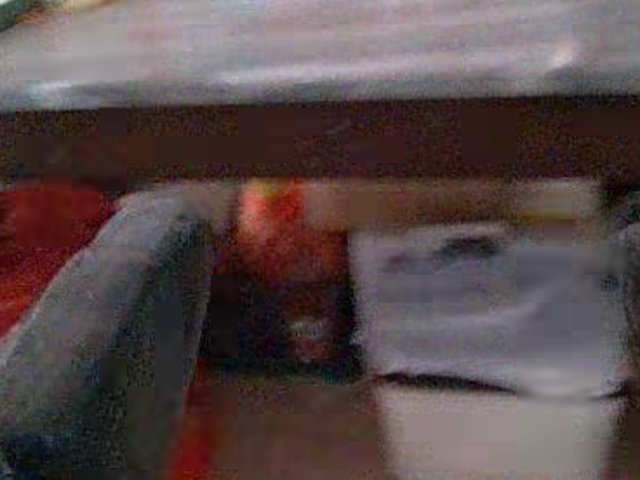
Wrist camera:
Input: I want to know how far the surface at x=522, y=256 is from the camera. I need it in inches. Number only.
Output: 38
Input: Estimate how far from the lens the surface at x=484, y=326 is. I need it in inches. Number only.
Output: 35
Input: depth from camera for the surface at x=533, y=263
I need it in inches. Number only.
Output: 38
